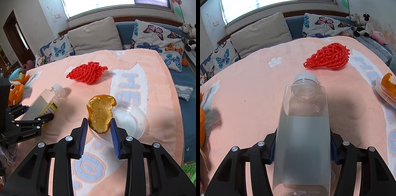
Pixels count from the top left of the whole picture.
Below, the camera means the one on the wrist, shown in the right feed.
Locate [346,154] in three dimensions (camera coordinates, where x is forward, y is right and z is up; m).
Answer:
(0.058, 0.039, -0.046)

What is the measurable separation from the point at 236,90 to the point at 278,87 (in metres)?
0.116

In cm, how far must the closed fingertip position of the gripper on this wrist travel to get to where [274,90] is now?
8.7

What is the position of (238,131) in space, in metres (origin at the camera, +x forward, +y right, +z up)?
(0.133, -0.106, -0.057)

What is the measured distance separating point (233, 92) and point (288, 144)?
198 millimetres

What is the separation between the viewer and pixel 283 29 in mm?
710

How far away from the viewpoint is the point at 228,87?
209mm

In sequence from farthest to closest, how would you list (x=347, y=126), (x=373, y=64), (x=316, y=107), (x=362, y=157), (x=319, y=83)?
1. (x=373, y=64)
2. (x=319, y=83)
3. (x=347, y=126)
4. (x=316, y=107)
5. (x=362, y=157)

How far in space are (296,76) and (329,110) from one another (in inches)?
2.82

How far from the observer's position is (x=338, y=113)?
0.426ft

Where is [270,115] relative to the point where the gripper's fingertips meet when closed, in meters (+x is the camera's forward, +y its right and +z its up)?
(0.014, -0.050, 0.013)

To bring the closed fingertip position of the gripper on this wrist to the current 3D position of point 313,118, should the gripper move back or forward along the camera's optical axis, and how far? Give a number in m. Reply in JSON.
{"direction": "back", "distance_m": 0.040}

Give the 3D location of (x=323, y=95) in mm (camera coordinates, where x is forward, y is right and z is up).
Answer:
(107, 31, 3)

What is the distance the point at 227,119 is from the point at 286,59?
207 mm

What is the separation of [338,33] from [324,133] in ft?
3.454

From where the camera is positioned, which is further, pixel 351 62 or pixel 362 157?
pixel 351 62

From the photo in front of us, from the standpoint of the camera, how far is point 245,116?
0.487ft

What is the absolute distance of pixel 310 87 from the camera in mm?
110

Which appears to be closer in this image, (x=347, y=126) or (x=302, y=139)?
(x=302, y=139)

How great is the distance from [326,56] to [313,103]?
0.101 meters

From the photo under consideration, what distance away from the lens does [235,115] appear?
0.152 meters

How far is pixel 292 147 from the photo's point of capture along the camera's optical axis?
0.073 m

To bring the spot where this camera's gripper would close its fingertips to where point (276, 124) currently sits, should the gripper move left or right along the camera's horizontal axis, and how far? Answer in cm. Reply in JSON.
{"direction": "left", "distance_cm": 3.9}

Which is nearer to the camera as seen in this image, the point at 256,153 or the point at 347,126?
the point at 256,153

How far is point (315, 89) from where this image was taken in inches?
4.32

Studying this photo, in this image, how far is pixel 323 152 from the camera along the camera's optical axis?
6.9 cm

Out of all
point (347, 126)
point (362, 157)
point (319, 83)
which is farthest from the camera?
point (319, 83)
